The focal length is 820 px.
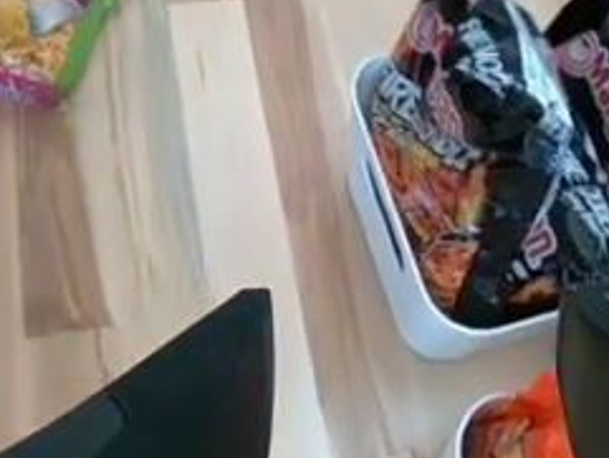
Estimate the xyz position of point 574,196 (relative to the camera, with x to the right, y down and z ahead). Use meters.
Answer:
(0.116, -0.014, 0.344)

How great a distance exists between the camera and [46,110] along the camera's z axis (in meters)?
0.436

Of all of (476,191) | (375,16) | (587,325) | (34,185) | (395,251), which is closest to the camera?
(587,325)

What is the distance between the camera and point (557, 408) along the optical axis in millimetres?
272

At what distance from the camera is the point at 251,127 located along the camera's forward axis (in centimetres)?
44.5

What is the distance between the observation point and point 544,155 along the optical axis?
0.944 feet

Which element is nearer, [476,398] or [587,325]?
[587,325]

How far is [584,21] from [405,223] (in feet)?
0.456

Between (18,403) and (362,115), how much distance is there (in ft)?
0.677

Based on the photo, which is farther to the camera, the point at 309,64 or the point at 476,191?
the point at 309,64

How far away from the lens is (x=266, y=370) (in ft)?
0.311

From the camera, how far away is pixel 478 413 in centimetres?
32.3

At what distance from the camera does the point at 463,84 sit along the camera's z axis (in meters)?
0.302

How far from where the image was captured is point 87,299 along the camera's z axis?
15.78 inches

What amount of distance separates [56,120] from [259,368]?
0.373 meters

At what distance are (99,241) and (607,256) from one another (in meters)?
0.241

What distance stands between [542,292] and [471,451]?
0.072m

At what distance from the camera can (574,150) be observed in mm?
356

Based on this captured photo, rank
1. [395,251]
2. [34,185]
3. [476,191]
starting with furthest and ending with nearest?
[34,185], [395,251], [476,191]

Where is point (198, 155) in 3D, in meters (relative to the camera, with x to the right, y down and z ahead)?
(-0.056, -0.039, 0.436)

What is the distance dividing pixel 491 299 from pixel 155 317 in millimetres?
163

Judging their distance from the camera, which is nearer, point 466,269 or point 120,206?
point 466,269

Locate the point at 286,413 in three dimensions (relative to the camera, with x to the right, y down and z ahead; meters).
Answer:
(-0.008, 0.086, 0.390)
